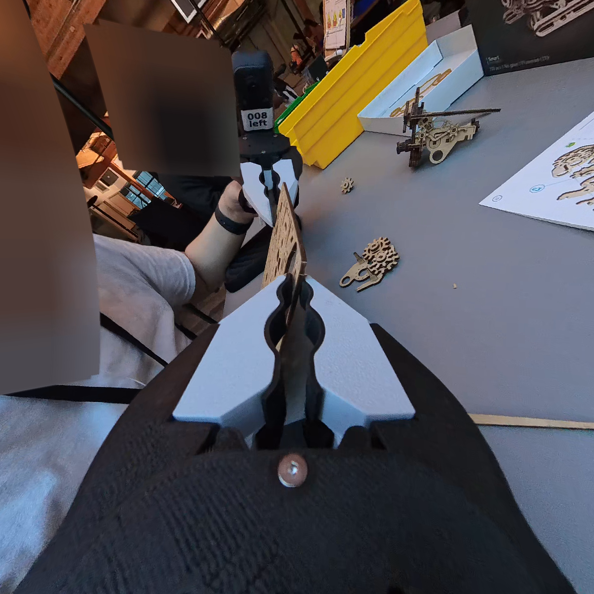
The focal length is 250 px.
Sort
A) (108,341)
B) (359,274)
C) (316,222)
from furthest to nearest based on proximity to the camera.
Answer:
(316,222) > (108,341) > (359,274)

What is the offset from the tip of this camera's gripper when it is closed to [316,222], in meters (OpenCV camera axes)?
(0.033, -0.108, 0.253)

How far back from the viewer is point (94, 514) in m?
0.047

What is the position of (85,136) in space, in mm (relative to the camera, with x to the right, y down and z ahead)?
(-3587, -2723, 4222)

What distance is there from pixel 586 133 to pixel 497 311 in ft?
0.521

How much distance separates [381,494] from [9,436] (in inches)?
12.40

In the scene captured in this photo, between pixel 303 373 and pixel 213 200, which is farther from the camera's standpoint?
pixel 213 200

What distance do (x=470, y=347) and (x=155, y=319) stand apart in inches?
15.82

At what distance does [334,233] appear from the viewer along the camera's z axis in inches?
13.52

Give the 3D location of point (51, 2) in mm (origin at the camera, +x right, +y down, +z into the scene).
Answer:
(-3062, -3672, 3112)

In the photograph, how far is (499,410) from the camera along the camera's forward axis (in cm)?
12.8

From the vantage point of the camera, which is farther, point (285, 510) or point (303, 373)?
point (303, 373)

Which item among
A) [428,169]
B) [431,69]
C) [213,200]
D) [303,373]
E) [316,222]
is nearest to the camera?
[303,373]

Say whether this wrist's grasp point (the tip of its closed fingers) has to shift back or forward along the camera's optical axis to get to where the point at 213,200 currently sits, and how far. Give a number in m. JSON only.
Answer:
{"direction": "forward", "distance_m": 0.998}

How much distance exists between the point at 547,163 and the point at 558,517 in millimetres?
229

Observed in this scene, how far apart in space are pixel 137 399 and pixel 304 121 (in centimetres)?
53.8

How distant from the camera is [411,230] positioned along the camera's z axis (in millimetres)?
247

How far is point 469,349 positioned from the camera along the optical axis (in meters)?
0.153

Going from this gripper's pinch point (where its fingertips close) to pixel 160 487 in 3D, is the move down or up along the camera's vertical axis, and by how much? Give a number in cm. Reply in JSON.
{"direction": "down", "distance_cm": 5.0}

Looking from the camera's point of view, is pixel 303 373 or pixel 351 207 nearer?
pixel 303 373

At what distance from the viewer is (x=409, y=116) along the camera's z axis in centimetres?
26.8

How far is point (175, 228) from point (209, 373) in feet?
4.570

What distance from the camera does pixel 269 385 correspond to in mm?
72

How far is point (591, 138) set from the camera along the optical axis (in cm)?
17.8

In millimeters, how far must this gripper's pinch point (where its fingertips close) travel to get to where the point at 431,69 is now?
559

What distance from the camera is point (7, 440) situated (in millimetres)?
208

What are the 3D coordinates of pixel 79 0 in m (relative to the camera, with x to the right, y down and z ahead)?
(-2.821, -3.839, 3.226)
